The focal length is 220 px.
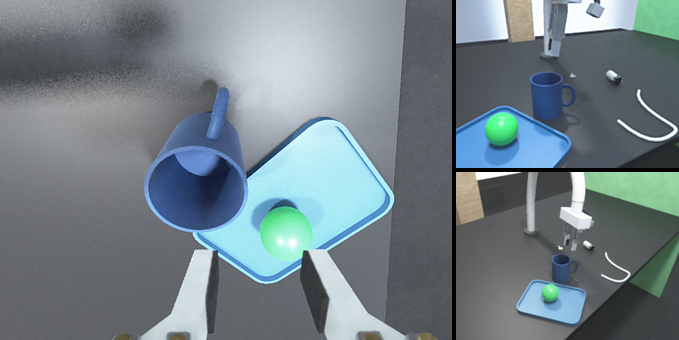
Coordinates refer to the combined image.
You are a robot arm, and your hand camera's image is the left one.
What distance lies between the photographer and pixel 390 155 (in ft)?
0.891

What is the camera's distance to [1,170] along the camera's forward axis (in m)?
0.280

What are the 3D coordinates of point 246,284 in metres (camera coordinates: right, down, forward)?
(0.036, 0.198, 0.385)

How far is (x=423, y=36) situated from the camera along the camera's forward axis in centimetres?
90.0

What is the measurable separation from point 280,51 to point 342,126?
10.5cm

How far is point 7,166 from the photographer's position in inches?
10.92

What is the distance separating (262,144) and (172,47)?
138 mm

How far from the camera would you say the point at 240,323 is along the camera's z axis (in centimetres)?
44.2

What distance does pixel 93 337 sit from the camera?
17.77 inches

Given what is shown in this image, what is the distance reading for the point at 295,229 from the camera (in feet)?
0.826

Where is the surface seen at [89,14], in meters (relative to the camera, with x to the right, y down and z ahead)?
(-0.121, -0.139, 0.207)

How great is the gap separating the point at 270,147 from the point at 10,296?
48.7cm

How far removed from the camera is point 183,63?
0.225 m

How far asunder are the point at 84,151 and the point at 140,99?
96mm

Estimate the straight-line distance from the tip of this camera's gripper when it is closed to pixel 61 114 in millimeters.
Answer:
262

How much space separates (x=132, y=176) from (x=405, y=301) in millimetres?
2476

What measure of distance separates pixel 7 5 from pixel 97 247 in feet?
0.946

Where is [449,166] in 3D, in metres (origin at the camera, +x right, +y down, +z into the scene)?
(1.265, -0.022, 1.190)

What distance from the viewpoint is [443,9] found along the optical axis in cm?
85.6
